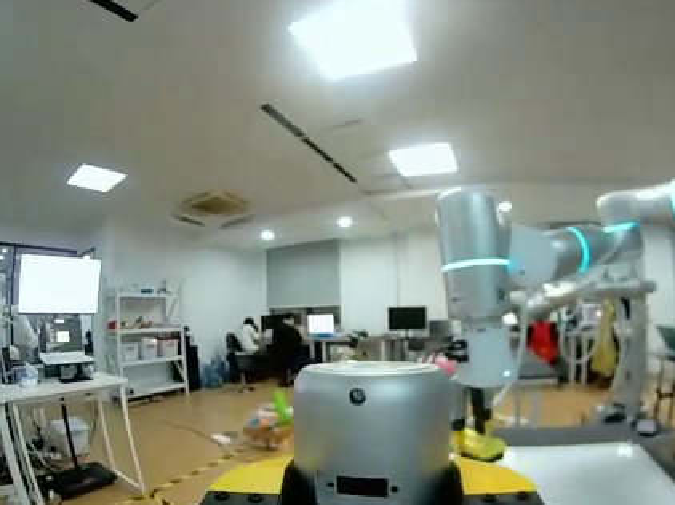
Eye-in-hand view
i need the depth for the point at column 275, row 184
Measure in centimeters. Reply in plain English.
=> It's 388 cm away.
Can you tell how far the point at column 319, row 243 is from the camera? Measure in centimeters. Reply in plain English.
=> It's 575 cm away.
Now find how far the point at column 607, row 379 is from the point at column 370, row 307. Measure in centimeters. Reply in plain English.
=> My estimate is 385 cm.
The point at column 607, row 379 or the point at column 163, row 120, farther from camera? Reply in plain English.
=> I'd go with the point at column 607, row 379.
Determine whether the point at column 343, row 306 is located at a distance greater than 220 cm from the camera.
=> yes
